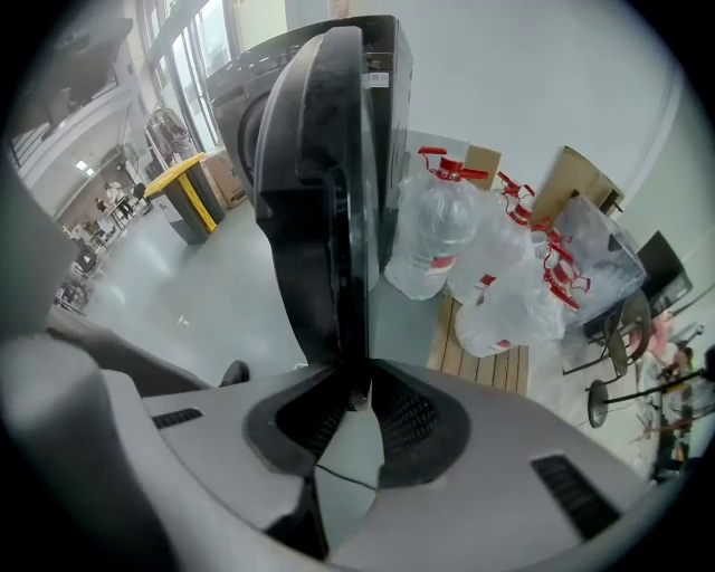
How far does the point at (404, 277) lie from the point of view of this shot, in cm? Approx. 66.5 centimetres.
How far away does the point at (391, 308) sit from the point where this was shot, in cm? Approx. 70.3 centimetres.
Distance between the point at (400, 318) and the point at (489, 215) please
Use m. Approx. 0.539 metres.
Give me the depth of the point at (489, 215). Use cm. Approx. 52.0 centimetres.
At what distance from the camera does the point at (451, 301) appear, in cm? Approx. 81.5 centimetres.
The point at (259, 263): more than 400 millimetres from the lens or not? Yes.
